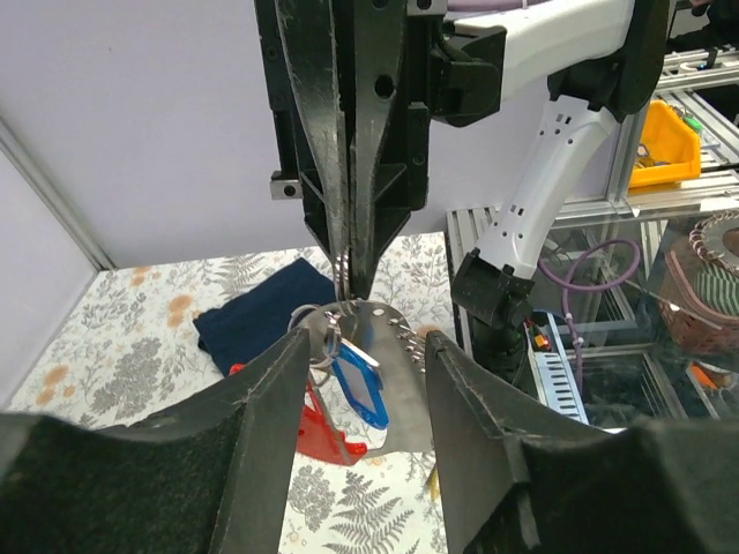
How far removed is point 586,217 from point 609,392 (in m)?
0.353

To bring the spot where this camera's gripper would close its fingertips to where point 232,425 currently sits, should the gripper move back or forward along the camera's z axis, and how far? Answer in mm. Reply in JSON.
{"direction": "back", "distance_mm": 75}

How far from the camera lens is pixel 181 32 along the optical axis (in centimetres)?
65.1

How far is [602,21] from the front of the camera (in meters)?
0.379

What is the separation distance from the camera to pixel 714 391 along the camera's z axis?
51.8 centimetres

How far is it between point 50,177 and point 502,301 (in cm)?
84.0

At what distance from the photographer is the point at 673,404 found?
20.28 inches

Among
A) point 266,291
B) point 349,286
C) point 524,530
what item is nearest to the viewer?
point 524,530

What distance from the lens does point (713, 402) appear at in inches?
20.06

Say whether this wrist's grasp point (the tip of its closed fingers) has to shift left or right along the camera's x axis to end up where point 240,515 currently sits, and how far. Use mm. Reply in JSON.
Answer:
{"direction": "left", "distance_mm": 19}

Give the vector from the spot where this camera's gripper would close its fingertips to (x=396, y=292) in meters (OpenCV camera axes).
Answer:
(0.043, -0.003, 0.578)

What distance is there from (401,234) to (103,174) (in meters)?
0.568

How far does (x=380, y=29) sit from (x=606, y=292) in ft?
1.973

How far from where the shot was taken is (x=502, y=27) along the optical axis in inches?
12.33

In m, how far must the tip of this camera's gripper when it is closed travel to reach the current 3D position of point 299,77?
0.101

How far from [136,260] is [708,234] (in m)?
1.063

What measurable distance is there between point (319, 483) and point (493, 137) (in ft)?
1.950

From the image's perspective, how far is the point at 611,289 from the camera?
0.654 metres

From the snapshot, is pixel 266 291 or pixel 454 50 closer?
pixel 454 50

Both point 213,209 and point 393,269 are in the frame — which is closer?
point 393,269

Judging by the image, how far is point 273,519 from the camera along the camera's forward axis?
102 millimetres

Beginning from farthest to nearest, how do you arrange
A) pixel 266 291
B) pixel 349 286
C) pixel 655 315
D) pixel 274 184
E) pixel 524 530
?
pixel 266 291 > pixel 655 315 > pixel 274 184 > pixel 349 286 > pixel 524 530

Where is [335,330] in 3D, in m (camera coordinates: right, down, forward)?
(-0.013, 0.017, 0.157)

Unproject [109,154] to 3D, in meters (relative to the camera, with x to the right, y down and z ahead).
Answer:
(-0.467, -0.229, 0.790)

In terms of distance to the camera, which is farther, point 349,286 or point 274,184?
point 274,184

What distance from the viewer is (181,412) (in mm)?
80

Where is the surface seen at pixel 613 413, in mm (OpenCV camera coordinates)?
(283, 153, 521)
